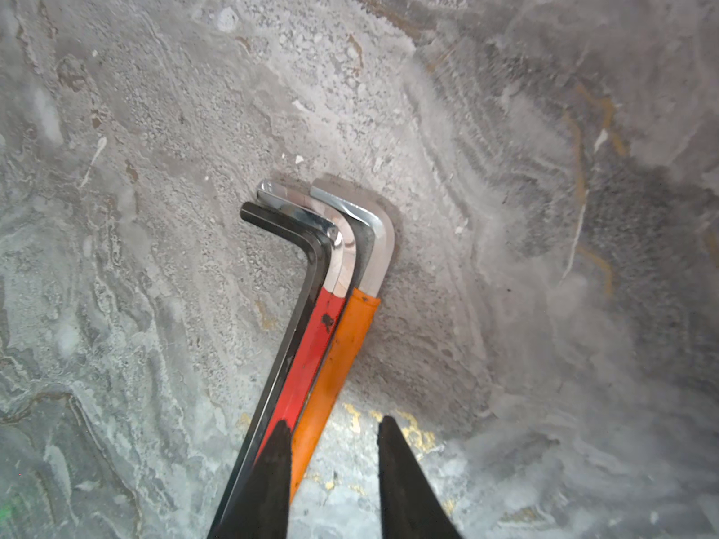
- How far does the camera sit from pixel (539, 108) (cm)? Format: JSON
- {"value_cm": 11.7}
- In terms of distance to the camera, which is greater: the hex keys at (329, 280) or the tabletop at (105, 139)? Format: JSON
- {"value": "tabletop"}
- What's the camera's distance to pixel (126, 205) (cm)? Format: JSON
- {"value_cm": 14.1}
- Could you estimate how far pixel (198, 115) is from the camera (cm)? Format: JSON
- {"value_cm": 13.4}
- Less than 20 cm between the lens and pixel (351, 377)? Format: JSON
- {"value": true}
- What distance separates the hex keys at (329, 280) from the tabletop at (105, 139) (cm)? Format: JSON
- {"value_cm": 13.7}
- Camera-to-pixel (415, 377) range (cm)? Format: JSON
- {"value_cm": 12.5}
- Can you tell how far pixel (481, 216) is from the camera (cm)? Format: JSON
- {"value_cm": 12.0}
